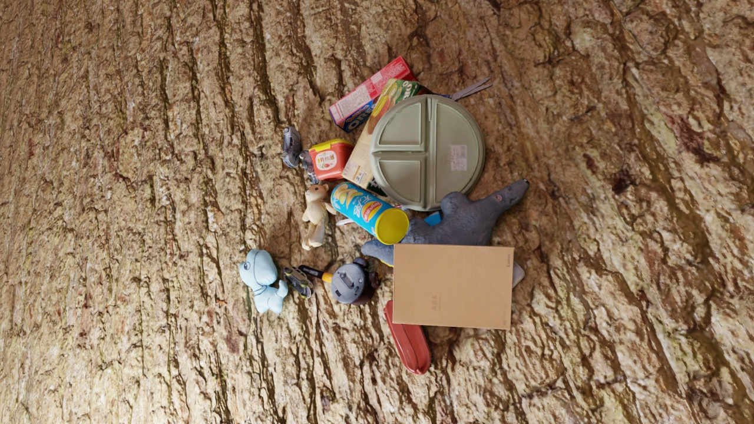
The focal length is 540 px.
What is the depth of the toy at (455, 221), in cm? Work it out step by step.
Edge pixels: (361, 250), (528, 182)
Physical span across the line of sight ~ 34.2 cm
Span in pixels = sqrt((528 - 361)**2 + (250 - 182)**2) = 180 px
Depth = focal length * physical span / span in pixels = 540 * 34.2 / 180 = 102.6 cm
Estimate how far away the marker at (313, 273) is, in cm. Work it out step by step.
Edge pixels: (297, 267), (331, 278)
Physical span across the line of sight ~ 7.8 cm
Span in pixels = sqrt((331 - 297)**2 + (278 - 267)**2) = 36 px
Depth = focal length * physical span / span in pixels = 540 * 7.8 / 36 = 117.0 cm
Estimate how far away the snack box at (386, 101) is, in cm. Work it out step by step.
Edge pixels: (407, 80), (359, 186)
Physical span across the line of sight ~ 24.4 cm
Span in pixels = sqrt((407 - 359)**2 + (186 - 80)**2) = 116 px
Depth = focal length * physical span / span in pixels = 540 * 24.4 / 116 = 113.6 cm
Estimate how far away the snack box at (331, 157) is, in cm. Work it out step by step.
Edge pixels: (308, 151), (352, 151)
Physical span across the line of sight ~ 9.8 cm
Span in pixels = 352 - 308 = 44 px
Depth = focal length * physical span / span in pixels = 540 * 9.8 / 44 = 120.3 cm
